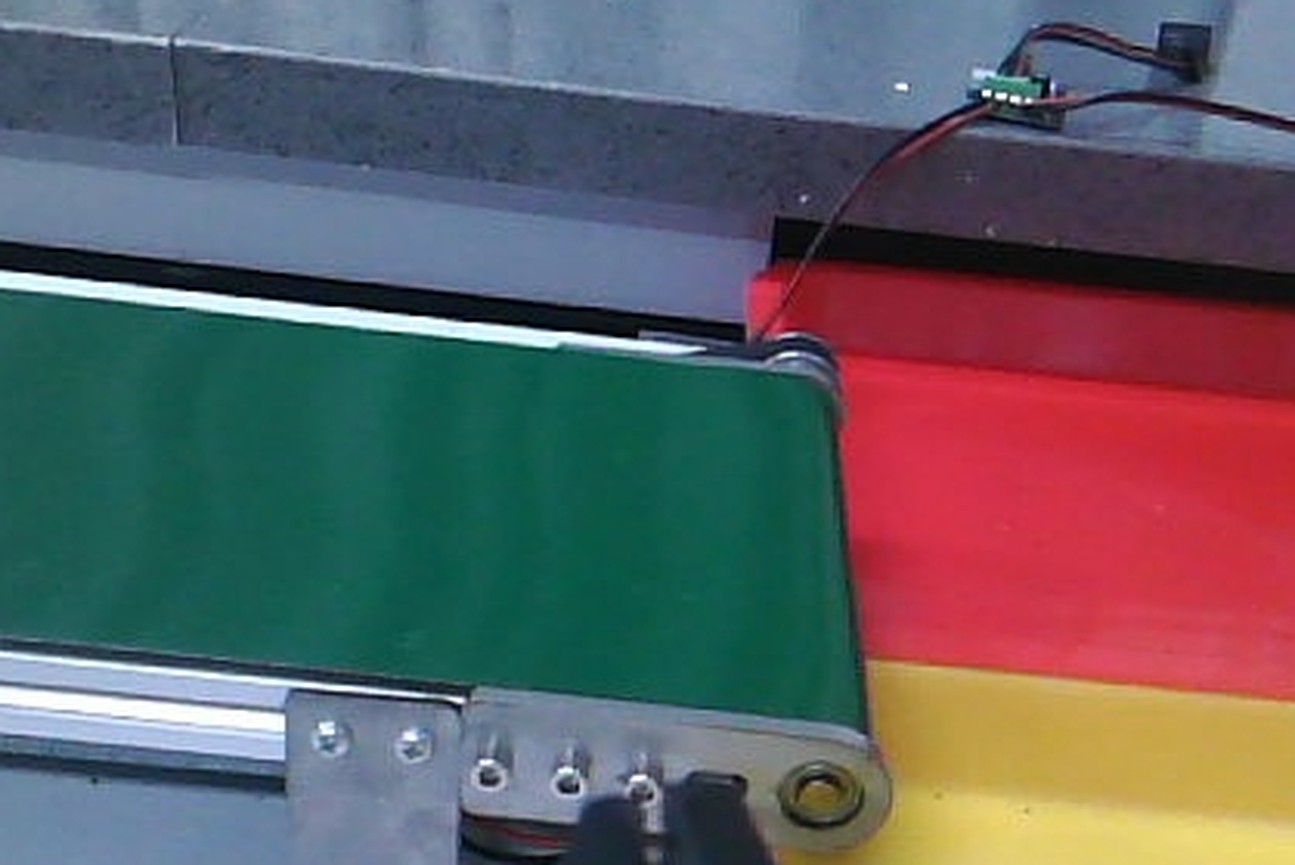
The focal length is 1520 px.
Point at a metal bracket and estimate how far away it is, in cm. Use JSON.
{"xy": [370, 761], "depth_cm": 29.1}
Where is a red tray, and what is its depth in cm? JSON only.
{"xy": [1113, 485], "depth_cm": 51.8}
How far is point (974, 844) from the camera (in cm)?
36.0
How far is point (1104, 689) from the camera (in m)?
0.370
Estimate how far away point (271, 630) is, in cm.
29.7
